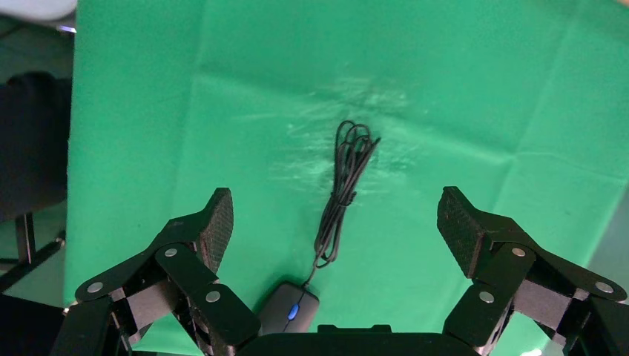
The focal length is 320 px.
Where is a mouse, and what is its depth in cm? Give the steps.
Location: (287, 313)
Endpoints: (265, 302), (310, 324)
Size in the image = √((310 - 265)² + (324 - 302)²) = 50 px
Physical size ≈ 5.4 cm
Distance from the camera = focal length · physical size / size in the image = 320 · 5.4 / 50 = 34.6 cm
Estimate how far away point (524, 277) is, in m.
0.09
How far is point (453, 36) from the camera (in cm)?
29.8
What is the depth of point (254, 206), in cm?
31.6
